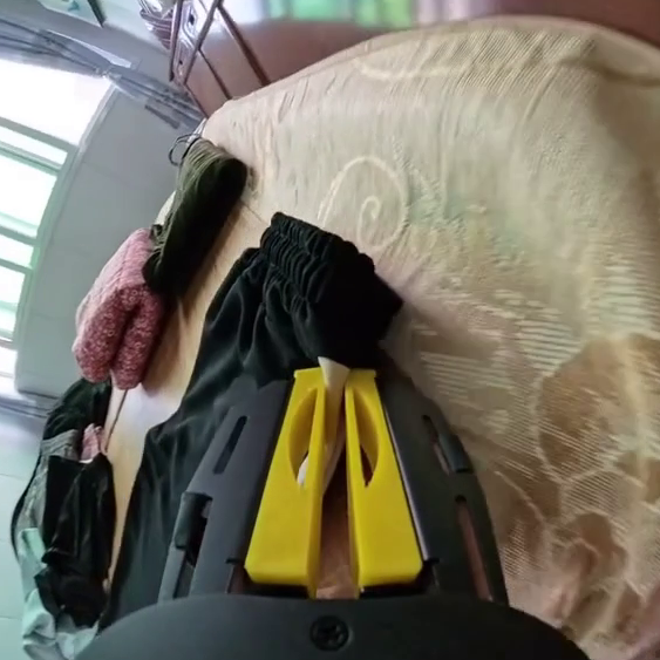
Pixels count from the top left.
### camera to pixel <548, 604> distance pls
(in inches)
Looks like 3.1 in.

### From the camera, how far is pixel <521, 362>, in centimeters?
Estimated at 11.0 cm.

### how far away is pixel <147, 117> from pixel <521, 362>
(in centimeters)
About 202.6 cm, straight-line.

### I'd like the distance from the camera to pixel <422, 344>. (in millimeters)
149 mm or so.

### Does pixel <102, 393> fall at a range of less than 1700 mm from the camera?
yes

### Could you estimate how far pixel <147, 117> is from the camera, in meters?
Estimated at 1.408 m.

